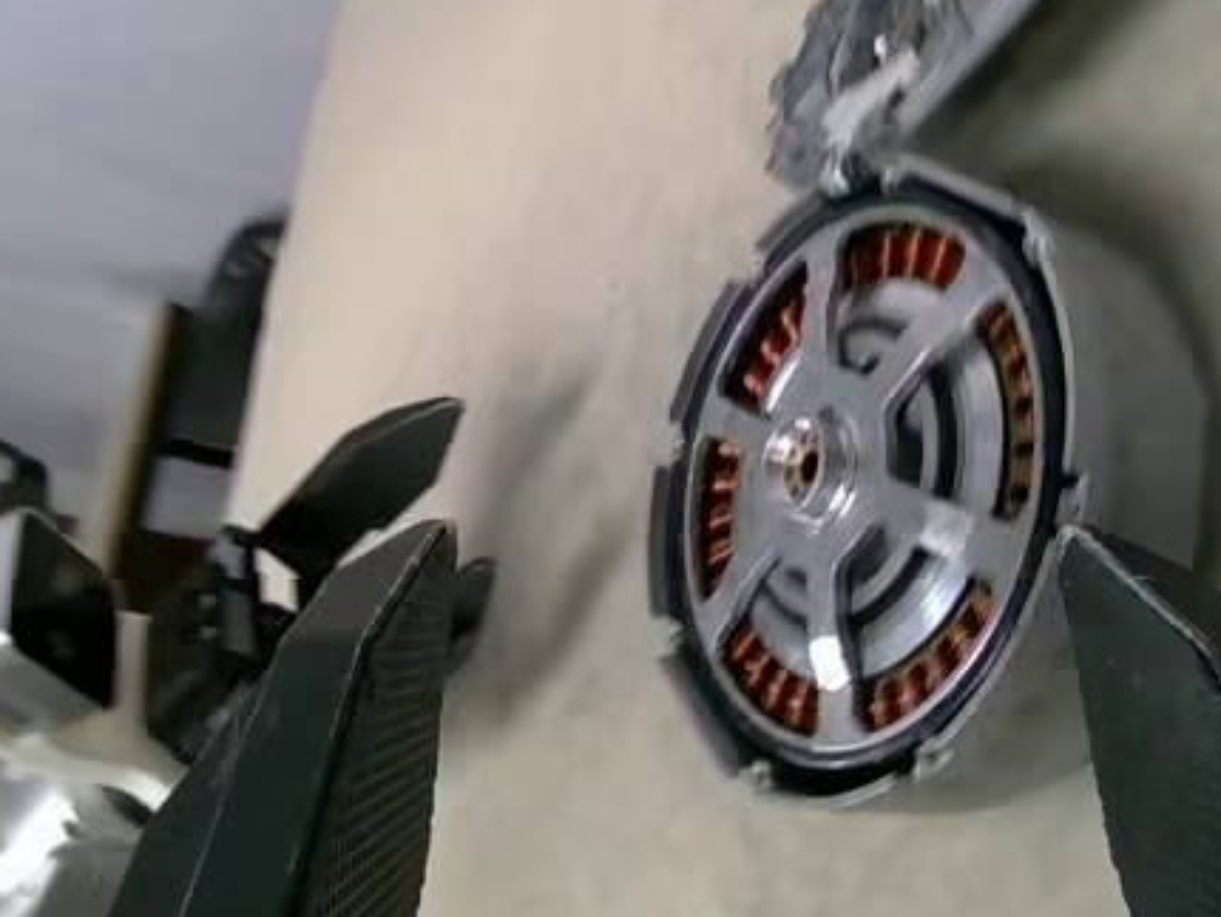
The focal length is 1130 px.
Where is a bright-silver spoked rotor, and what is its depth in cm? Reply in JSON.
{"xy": [864, 489], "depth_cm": 14.5}
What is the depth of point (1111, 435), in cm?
12.0
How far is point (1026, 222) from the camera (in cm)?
13.1
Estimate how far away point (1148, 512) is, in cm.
12.1
